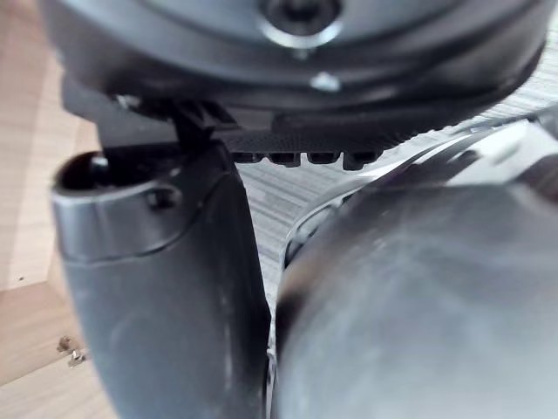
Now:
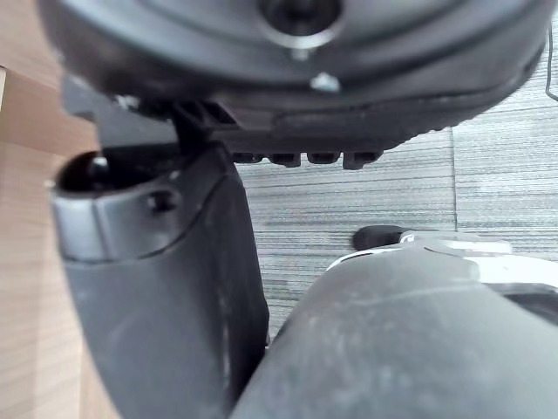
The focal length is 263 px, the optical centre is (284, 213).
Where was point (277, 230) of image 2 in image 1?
hidden
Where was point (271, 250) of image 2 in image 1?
hidden
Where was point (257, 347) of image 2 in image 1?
on the gripper
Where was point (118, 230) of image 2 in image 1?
moved
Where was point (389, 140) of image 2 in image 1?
on the gripper
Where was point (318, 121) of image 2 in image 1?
on the gripper
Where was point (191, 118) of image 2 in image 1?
on the gripper
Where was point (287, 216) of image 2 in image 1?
hidden
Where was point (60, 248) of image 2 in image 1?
on the gripper
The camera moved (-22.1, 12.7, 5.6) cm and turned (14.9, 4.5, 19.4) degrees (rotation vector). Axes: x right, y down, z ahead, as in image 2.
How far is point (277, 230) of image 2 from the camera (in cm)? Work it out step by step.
In image 1: hidden, so can't triangulate
Estimated depth ≈ 68.2 cm
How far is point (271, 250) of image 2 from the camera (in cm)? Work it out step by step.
In image 1: hidden, so can't triangulate
Estimated depth ≈ 68.5 cm
